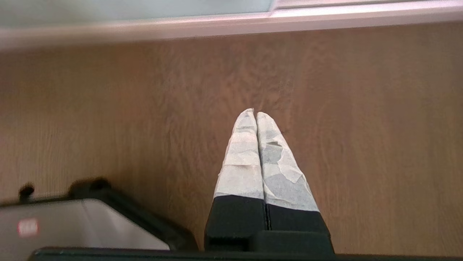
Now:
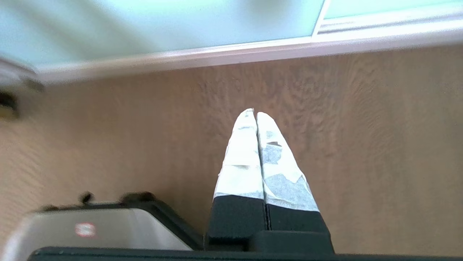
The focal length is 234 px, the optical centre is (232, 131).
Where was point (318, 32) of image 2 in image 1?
[275, 8]
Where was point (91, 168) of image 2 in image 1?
[29, 154]
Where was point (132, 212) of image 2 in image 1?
[83, 203]
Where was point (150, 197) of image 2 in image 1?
[104, 183]
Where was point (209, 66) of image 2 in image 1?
[161, 39]
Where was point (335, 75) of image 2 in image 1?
[291, 52]
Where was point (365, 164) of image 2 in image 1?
[315, 139]
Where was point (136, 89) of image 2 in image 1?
[77, 63]
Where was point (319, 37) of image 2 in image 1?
[276, 13]
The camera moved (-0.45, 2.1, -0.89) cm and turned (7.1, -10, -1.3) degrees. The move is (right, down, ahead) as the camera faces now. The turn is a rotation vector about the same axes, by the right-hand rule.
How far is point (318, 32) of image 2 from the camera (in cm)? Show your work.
In image 1: (275, 8)
Lens distortion: small
With the camera's turn undone = (275, 8) rotated by (-7.1, 10, 1.3) degrees = (318, 40)
Shift in y = 40 - 32 = 8 px, too small to triangulate
Depth by eye: about 57.2 cm
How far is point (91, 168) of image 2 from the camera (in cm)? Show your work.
In image 1: (29, 154)
Lens distortion: small
With the camera's turn undone = (29, 154) rotated by (-7.1, 10, 1.3) degrees = (88, 175)
Shift in y = 175 - 168 = 7 px, too small to triangulate
Depth by eye: about 71.0 cm
